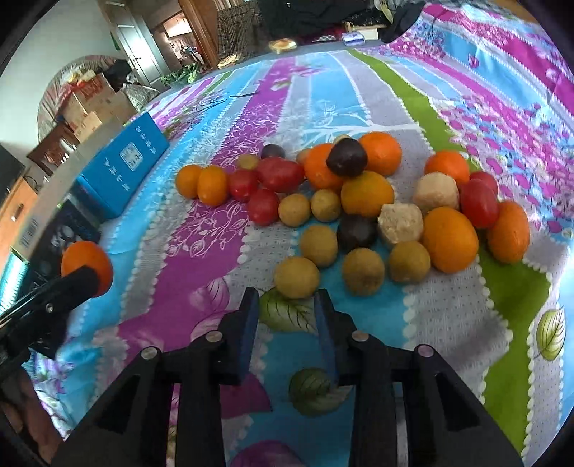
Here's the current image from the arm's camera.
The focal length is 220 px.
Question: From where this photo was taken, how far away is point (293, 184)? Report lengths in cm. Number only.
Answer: 16.1

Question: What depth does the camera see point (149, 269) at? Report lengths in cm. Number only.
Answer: 16.7

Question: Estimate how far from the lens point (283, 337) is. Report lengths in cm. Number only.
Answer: 11.4

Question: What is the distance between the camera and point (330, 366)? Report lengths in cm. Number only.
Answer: 7.0

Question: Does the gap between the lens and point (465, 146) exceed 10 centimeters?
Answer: Yes.

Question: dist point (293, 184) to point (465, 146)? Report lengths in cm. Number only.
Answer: 18.8

